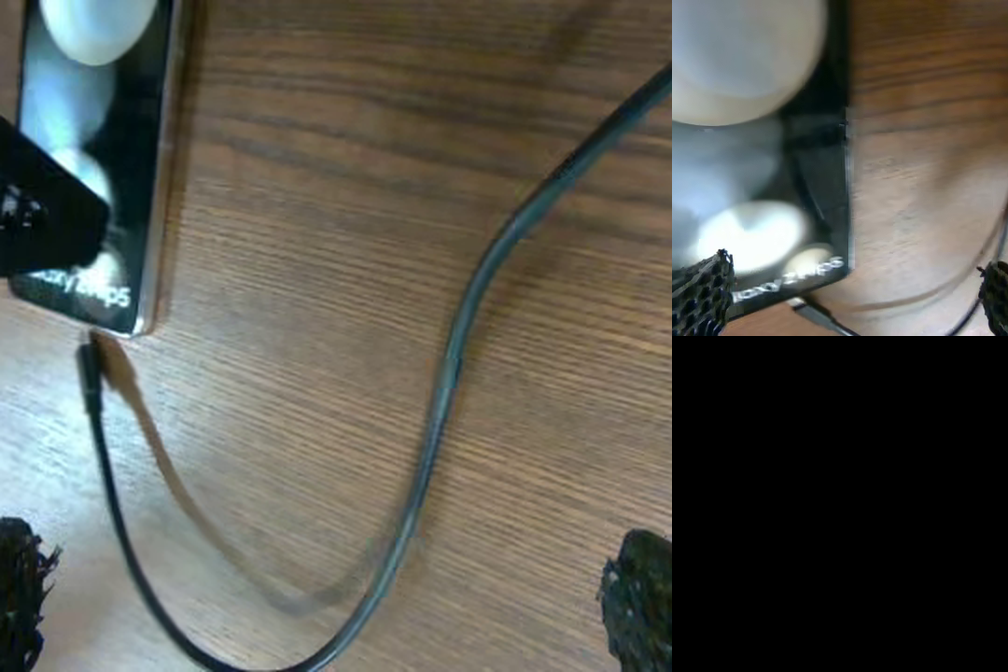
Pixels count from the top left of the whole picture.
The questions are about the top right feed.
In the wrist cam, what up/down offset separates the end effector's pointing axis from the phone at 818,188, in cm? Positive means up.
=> 1.4
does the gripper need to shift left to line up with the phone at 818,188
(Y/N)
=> Y
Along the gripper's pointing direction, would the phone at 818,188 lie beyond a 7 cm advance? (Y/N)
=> N
